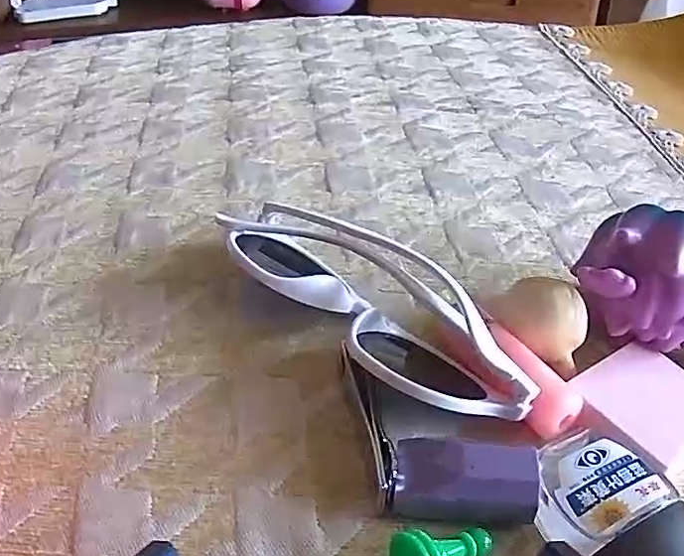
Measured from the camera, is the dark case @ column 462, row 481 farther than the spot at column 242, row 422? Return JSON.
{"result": false}

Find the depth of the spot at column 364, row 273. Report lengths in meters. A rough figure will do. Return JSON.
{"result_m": 0.27}

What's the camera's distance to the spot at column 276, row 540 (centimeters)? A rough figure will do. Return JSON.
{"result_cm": 18}

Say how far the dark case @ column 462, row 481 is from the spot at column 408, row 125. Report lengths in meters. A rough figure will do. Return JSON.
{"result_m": 0.23}

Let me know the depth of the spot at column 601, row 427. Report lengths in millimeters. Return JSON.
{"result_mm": 204}

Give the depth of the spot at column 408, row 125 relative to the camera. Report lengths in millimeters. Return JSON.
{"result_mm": 372}

